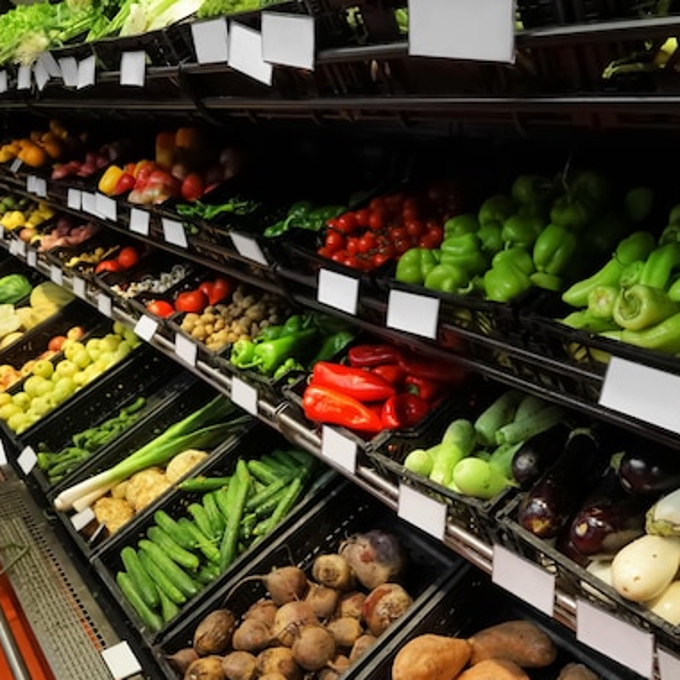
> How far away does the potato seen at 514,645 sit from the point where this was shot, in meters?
I'd say 1.605 m.
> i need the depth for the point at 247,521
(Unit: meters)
Around 2.005 m.
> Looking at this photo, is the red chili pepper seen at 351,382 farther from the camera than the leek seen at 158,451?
No
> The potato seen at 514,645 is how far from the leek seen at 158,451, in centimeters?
About 98.7 cm.
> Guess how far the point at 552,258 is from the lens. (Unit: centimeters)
The depth is 144.1 cm.
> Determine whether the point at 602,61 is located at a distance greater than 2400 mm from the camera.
No
